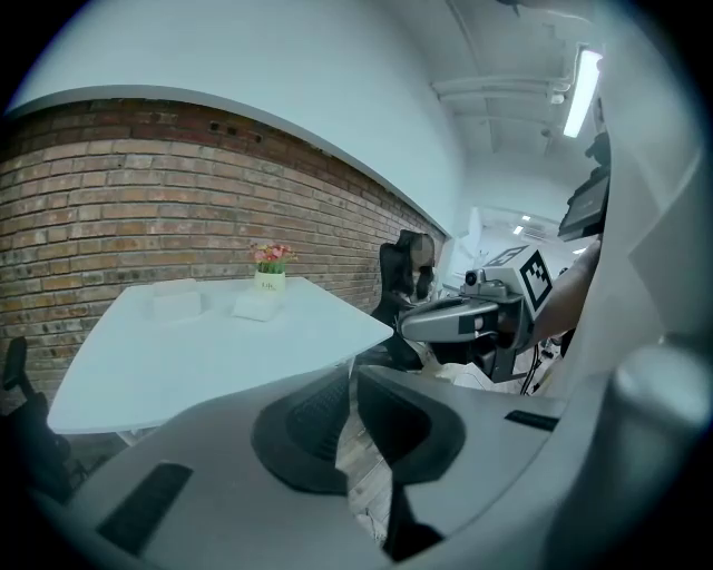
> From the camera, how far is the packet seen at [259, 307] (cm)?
about 39.2 cm
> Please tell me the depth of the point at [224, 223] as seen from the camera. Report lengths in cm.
about 56.0 cm
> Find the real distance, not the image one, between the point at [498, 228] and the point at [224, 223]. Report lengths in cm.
about 498.7 cm
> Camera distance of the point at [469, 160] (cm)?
about 233.8 cm
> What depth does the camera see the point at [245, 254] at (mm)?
about 666 mm
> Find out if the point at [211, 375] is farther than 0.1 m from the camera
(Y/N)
Y
